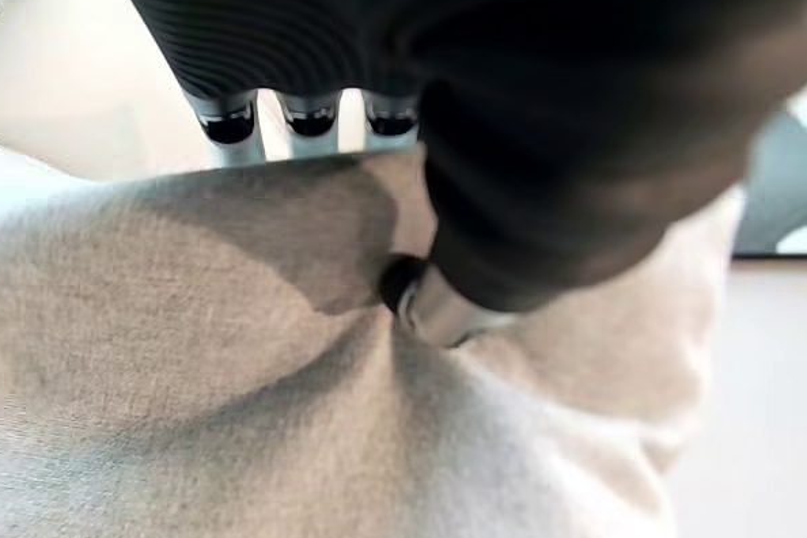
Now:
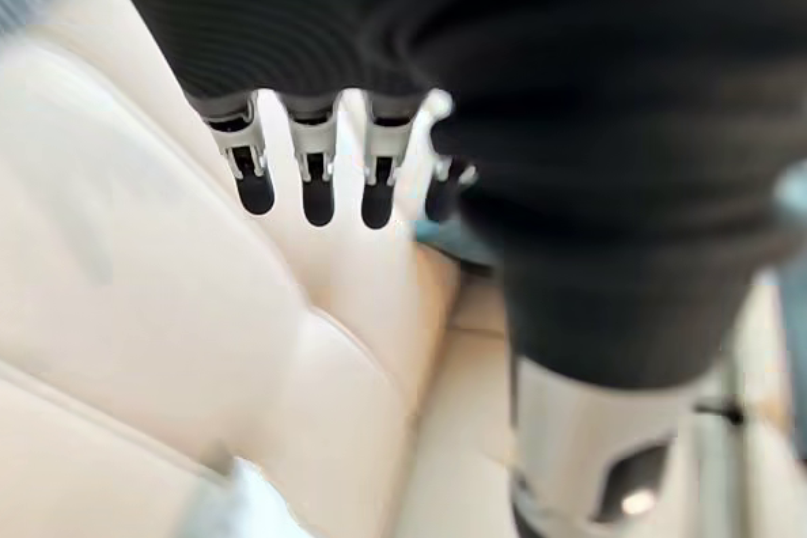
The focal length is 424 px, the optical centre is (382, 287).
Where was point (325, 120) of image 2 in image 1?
on the gripper
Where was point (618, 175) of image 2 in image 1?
on the gripper
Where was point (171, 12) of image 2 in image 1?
on the gripper
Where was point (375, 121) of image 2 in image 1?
on the gripper
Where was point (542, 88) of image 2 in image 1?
on the gripper
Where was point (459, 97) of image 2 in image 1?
on the gripper
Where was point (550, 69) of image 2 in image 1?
on the gripper
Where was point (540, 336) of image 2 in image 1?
on the gripper
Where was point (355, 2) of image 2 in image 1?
on the gripper
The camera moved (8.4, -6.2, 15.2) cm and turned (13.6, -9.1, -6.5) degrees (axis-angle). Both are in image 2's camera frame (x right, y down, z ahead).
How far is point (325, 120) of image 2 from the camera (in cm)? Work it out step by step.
Same point in image 1: it moves with the camera, so can't triangulate
Estimated depth ≈ 13.9 cm
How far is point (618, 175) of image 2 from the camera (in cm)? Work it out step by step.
Same point in image 1: it moves with the camera, so can't triangulate
Estimated depth ≈ 4.7 cm
